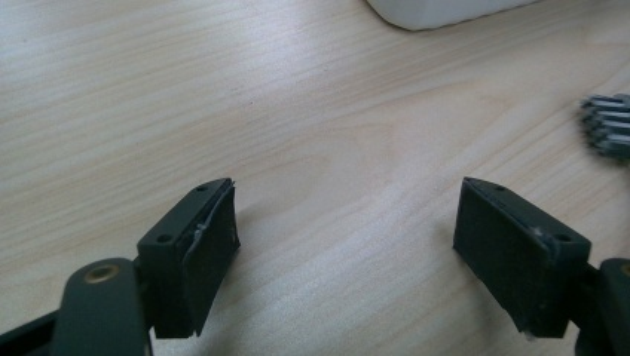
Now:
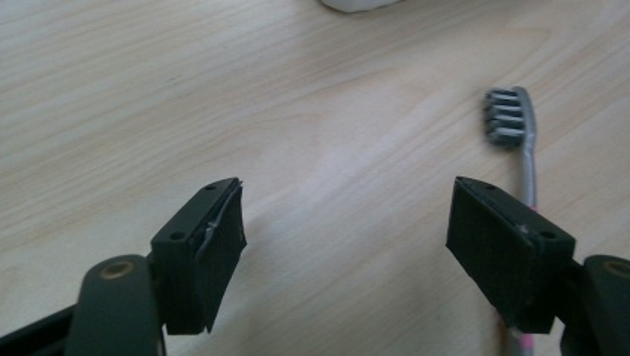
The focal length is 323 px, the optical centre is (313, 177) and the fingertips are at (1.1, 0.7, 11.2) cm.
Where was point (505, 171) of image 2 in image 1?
[622, 187]
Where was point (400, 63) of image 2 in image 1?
[475, 75]
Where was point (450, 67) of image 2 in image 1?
[532, 80]
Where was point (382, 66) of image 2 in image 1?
[456, 78]
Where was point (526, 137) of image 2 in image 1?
out of view
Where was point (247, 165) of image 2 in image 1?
[315, 174]
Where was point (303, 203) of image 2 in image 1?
[380, 216]
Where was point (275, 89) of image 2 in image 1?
[343, 99]
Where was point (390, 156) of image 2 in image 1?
[477, 168]
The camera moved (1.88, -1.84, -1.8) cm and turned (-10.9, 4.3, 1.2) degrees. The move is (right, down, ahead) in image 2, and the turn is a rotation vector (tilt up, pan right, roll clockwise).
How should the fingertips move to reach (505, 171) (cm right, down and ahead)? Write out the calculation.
In image 1: (622, 187)
Lens distortion: small
Corrected for the turn = (622, 187) rotated by (10.9, -4.3, -1.2) degrees = (582, 121)
Parallax in x = 582 − 505 = 77 px
Pixels from centre = 582 − 313 = 269 px
Depth = (focal length × move right − pixels from centre × move ahead) / parallax = (323 × 1.88 − 269 × (-1.8)) / 77 = (607.24 − (-484.2)) / 77 = 1091.44 / 77 = 14.2 cm
Right of the camera = (x − centre x) × depth / focal length = (505 − 313) × 14.2 / 323 = 8.4 cm
Down from the camera = (y − centre y) × depth / focal length = (171 − 177) × 14.2 / 323 = -0.3 cm
Offset = (right, down, depth) − fingertips = (8.4, -0.3, 14.2) − (1.1, 0.7, 11.2) = (7.3, -1.0, 3.0) cm
If I closed now, would that point be between the fingertips? no
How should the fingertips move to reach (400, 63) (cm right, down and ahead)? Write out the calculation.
In image 1: (475, 75)
Lens distortion: small
Corrected for the turn = (475, 75) rotated by (10.9, -4.3, -1.2) degrees = (455, 4)
Parallax in y = 4 − 63 = -59 px
Pixels from centre = 4 − 177 = -173 px
Depth = (focal length × move down − pixels from centre × move ahead) / parallax = (323 × (-1.84) − (-173) × (-1.8)) / (-59) = (-594.32 − 311.4) / (-59) = -905.72 / (-59) = 15.4 cm
Right of the camera = (x − centre x) × depth / focal length = (400 − 313) × 15.4 / 323 = 4.1 cm
Down from the camera = (y − centre y) × depth / focal length = (63 − 177) × 15.4 / 323 = -5.4 cm
Offset = (right, down, depth) − fingertips = (4.1, -5.4, 15.4) − (1.1, 0.7, 11.2) = (3.0, -6.1, 4.2) cm
If I closed now, would that point be between the fingertips? no
